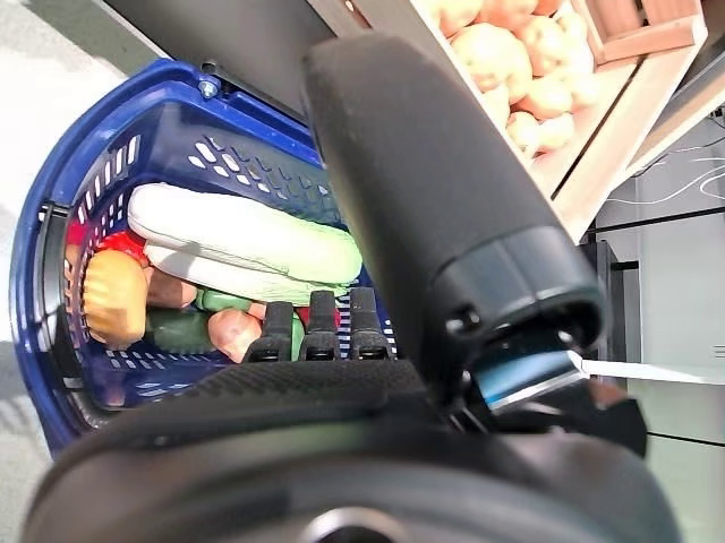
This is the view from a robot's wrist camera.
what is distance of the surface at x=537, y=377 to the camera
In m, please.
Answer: 0.06 m
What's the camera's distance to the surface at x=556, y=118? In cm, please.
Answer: 38 cm
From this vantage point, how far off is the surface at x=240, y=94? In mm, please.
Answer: 273 mm
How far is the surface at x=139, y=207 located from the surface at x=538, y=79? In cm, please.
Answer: 42 cm
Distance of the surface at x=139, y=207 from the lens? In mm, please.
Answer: 300 mm
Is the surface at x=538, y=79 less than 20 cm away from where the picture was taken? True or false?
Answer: false
